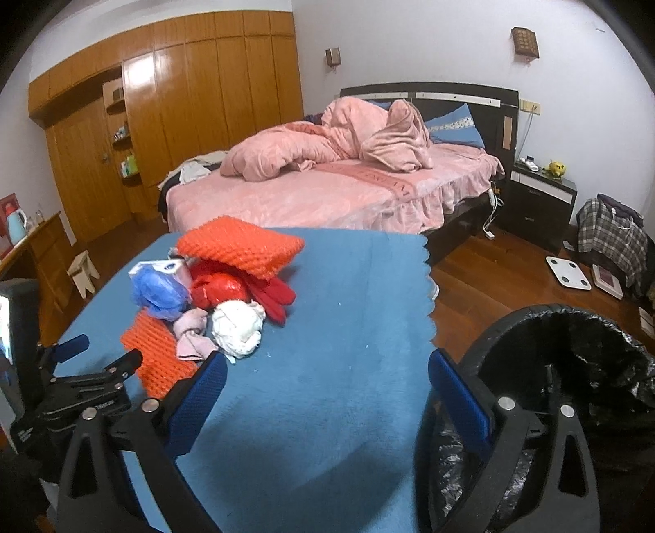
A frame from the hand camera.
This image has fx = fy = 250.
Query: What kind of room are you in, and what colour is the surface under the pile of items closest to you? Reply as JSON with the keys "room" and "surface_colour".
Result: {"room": "bedroom", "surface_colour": "blue"}
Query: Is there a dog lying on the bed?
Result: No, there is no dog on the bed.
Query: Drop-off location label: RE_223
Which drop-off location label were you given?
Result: The drop-off location label is RE_223.
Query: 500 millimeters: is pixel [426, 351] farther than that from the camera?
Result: No
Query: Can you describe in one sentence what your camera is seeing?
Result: Two black grippers with blue pads are in a bedroom, near a blue surface holding a pile of cloths and bags, with a lined trash bin to the right and a bed in the background.
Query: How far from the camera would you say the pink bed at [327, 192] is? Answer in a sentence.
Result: The pink bed at [327, 192] appears at a camera distance of 771 millimeters.
